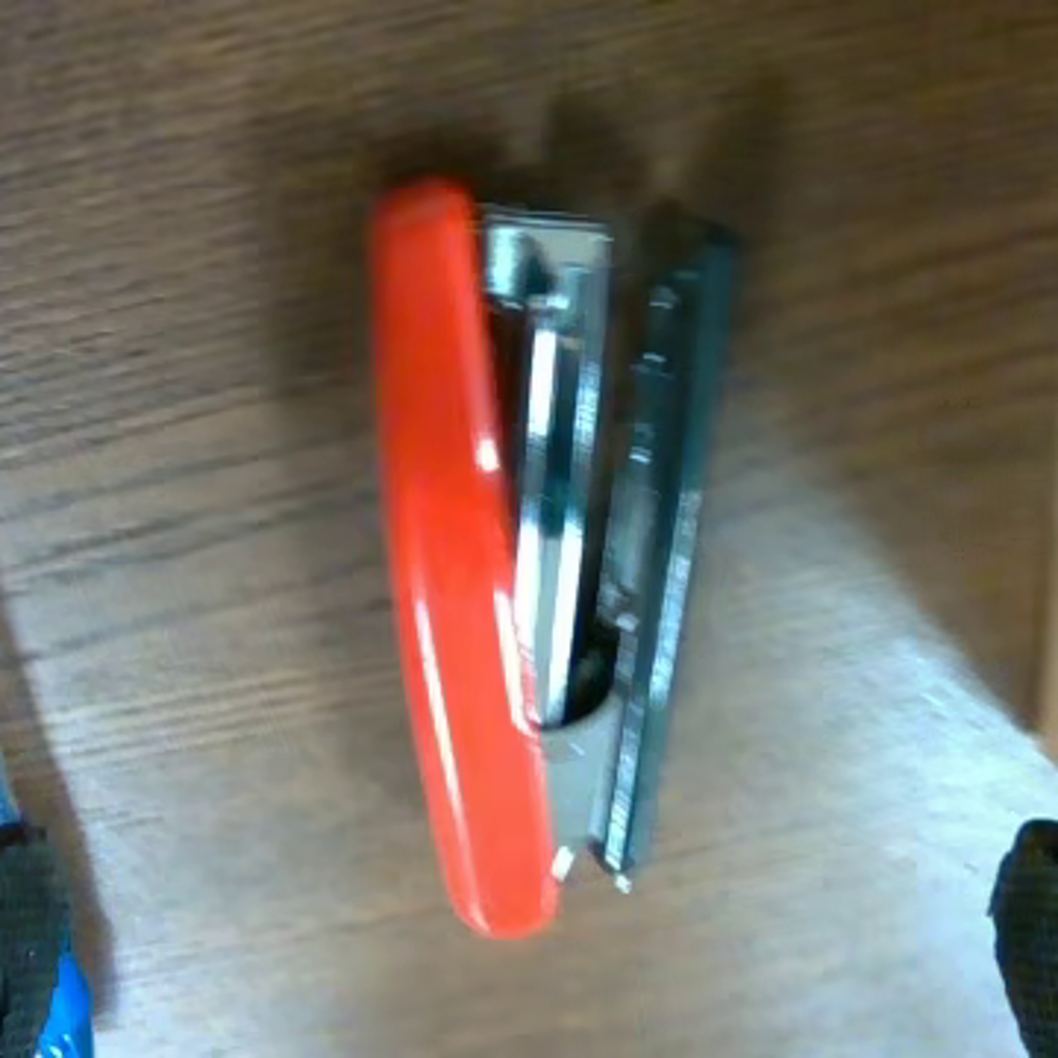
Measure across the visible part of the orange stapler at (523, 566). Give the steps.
Physical size: about 4.0 cm
Edge pixels: (390, 547), (687, 591)
Size in the image = sqrt((687 - 390)^2 + (591 - 547)^2) = 300 px
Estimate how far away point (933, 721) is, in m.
0.163
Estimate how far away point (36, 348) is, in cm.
11.6
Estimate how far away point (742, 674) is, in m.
0.153
